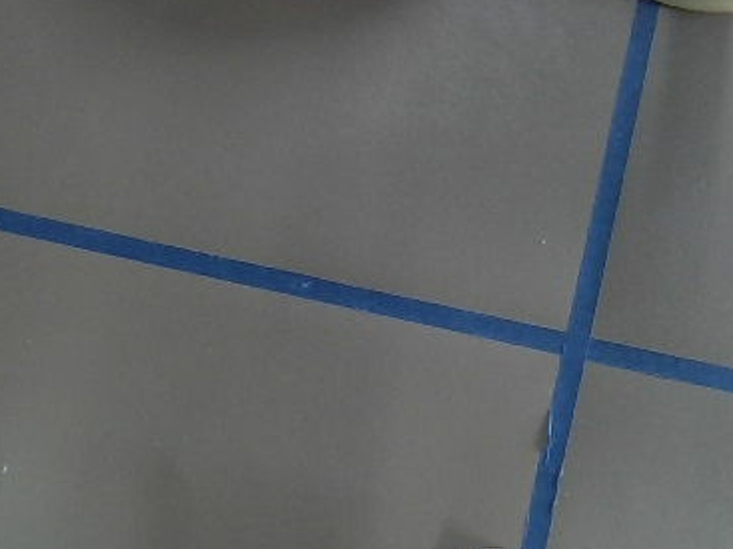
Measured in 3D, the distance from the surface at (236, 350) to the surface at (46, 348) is 3.3 inches.
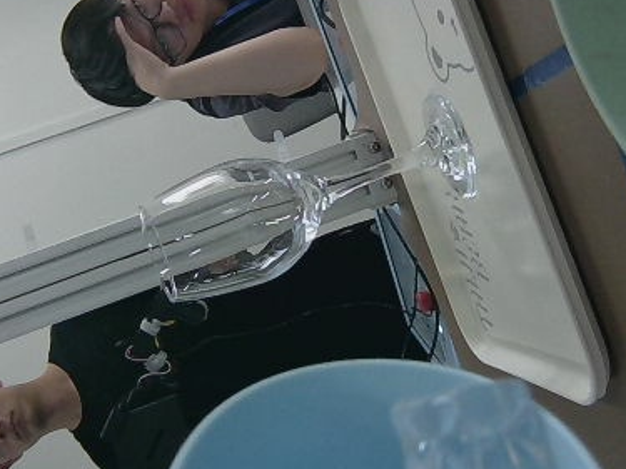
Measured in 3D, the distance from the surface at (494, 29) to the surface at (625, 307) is 5.7 inches.
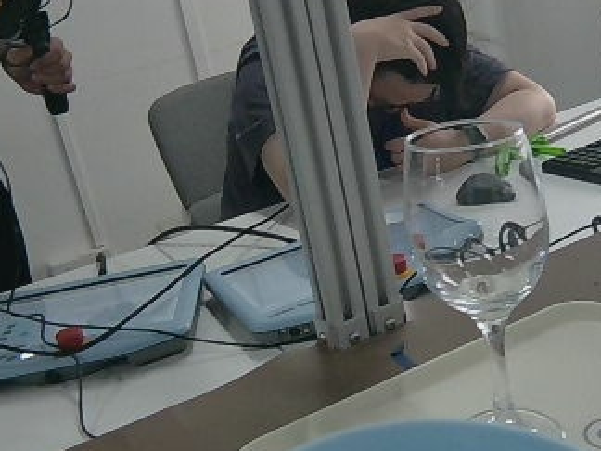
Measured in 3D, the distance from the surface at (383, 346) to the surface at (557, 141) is 35.4 inches.
